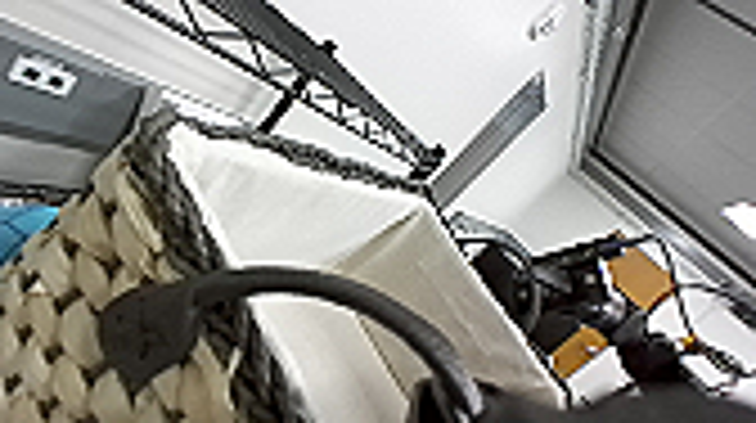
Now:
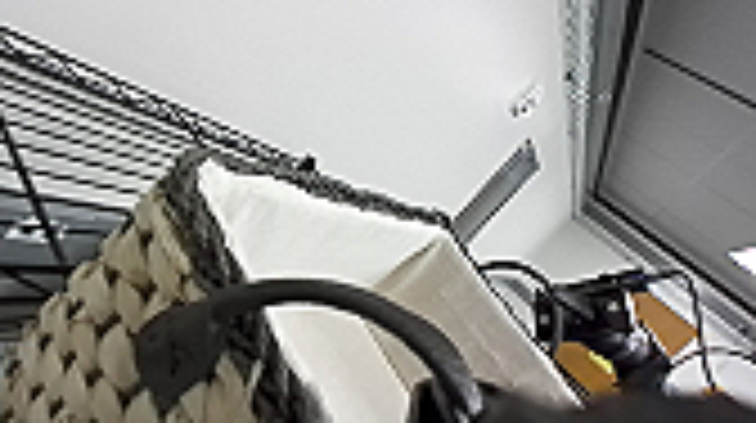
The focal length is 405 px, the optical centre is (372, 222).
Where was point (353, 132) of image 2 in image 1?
[371, 23]
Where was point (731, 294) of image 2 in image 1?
[716, 251]
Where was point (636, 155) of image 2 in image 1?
[641, 105]
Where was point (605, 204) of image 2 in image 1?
[600, 160]
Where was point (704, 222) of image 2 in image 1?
[700, 177]
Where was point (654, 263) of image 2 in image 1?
[645, 219]
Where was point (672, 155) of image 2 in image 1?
[678, 103]
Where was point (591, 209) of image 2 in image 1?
[587, 164]
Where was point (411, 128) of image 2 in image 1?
[429, 31]
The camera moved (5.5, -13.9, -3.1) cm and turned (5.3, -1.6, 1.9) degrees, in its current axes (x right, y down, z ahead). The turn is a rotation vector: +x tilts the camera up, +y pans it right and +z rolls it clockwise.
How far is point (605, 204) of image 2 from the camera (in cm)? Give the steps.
Match in image 1: (600, 160)
Lens distortion: small
With the camera's turn undone = (600, 160) rotated by (-5.3, 1.6, -1.9) degrees = (611, 189)
Shift in y = 189 - 204 = -15 px
Pixels from centre = 189 - 222 = -33 px
Depth = (focal length * move down - pixels from centre * move ahead) / shift = (405 * (-13.9) - (-33) * (-3.1)) / (-15) = (-5629.5 - 102.3) / (-15) = -5731.8 / (-15) = 382.1 cm
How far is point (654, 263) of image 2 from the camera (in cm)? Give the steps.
Match in image 1: (645, 219)
Lens distortion: small
With the camera's turn undone = (645, 219) rotated by (-5.3, 1.6, -1.9) degrees = (663, 247)
Shift in y = 247 - 263 = -16 px
Pixels from centre = 247 - 222 = 25 px
Depth = (focal length * move down - pixels from centre * move ahead) / shift = (405 * (-13.9) - 25 * (-3.1)) / (-16) = (-5629.5 - (-77.5)) / (-16) = -5552 / (-16) = 347.0 cm
